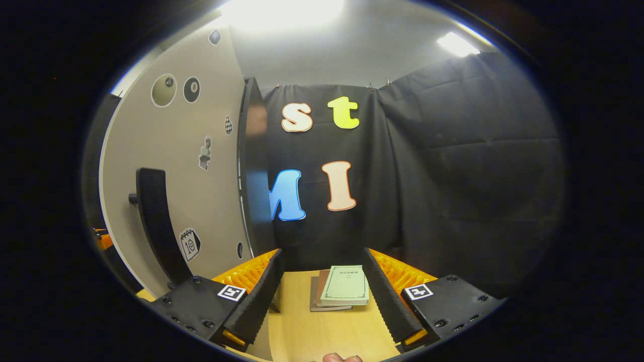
Give the depth of pixel (366, 229) relative to the camera.
A) 356 mm
B) 571 mm
C) 1467 mm
D) 915 mm
D)

Depth reading at pixel (446, 263)?
A) 541 mm
B) 289 mm
A)

Is pixel (290, 167) nearer than 1200 mm to the camera or not?
A) No
B) Yes
B)

Please compute the straight-line distance between pixel (366, 286) and pixel (290, 167).
A) 400 mm
B) 1434 mm
C) 757 mm
C)

what is distance of pixel (447, 247) to the camera
A) 564 mm
B) 1193 mm
A)

From the camera, how far is pixel (366, 286)?
A) 756 mm
B) 464 mm
B)

Pixel (230, 244) — depth?
A) 119 mm
B) 258 mm
C) 55 mm
B)

